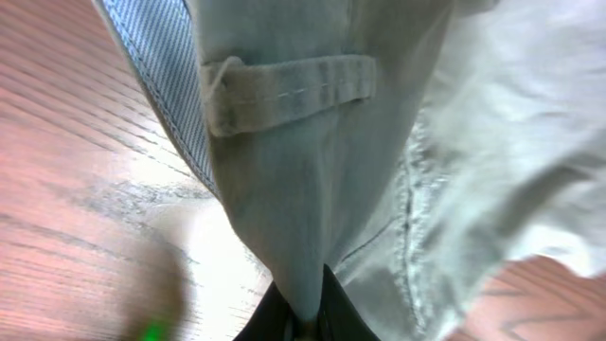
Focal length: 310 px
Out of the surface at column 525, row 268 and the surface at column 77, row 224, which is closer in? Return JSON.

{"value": "surface at column 77, row 224"}

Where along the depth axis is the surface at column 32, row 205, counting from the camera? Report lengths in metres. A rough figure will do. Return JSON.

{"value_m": 0.19}

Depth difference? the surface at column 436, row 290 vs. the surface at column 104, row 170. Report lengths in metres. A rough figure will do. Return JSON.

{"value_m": 0.09}

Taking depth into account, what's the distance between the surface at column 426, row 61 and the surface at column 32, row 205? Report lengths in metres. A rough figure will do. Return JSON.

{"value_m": 0.27}

